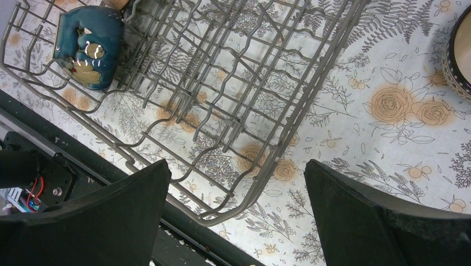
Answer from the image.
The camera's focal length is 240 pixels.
Operator: what sideways move puts the gripper in line with the dish rack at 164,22, in centimetres?
Robot: 11.6 centimeters left
Operator: Relative to the hand, does the blue bowl at 90,27 fall on the left or right?
Robot: left
Operator: What is the projected distance from the fingertips to the blue bowl at 90,27 along the approach direction, in centimetres?
Robot: approximately 21.1 centimeters
Operator: How far does the TCP still need to travel forward to reach the level of the dish rack, in centimetres?
Robot: approximately 29.7 centimeters
